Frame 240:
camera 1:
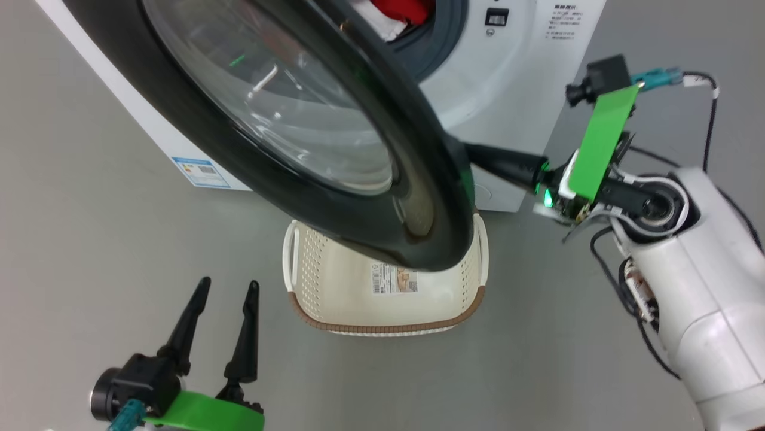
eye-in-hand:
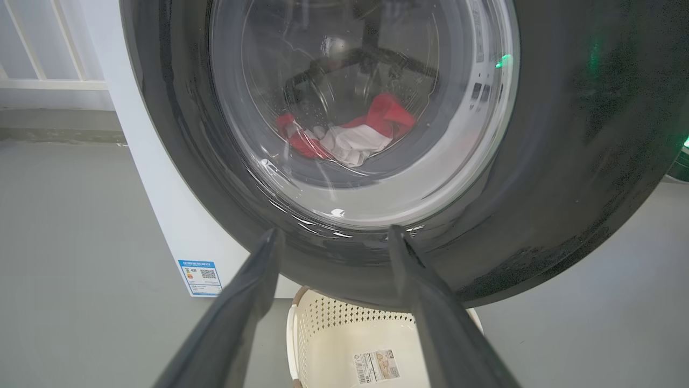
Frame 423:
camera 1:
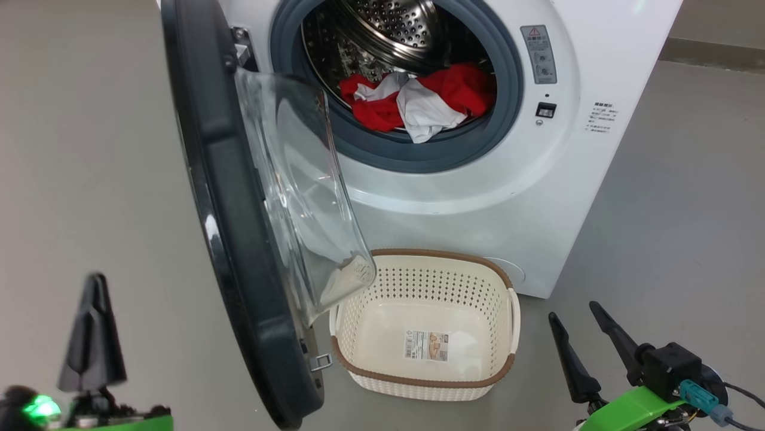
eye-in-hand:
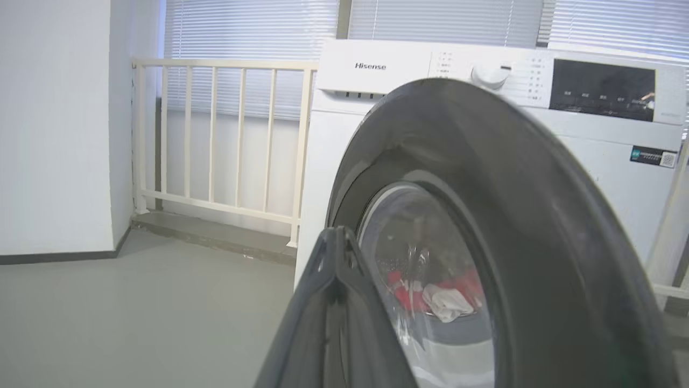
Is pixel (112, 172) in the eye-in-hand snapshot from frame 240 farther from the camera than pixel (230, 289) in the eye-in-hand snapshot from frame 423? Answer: No.
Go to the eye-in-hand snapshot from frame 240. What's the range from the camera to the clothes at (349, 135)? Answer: 0.457 meters.
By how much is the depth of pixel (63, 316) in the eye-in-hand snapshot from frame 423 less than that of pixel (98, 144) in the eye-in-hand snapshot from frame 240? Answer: 0.220 meters.
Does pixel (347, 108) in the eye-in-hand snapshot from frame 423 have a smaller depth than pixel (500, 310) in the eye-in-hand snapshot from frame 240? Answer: Yes.
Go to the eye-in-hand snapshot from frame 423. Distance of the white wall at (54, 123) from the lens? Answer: 1.043 meters.
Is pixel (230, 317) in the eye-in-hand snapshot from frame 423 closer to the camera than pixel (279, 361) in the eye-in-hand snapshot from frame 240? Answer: No.
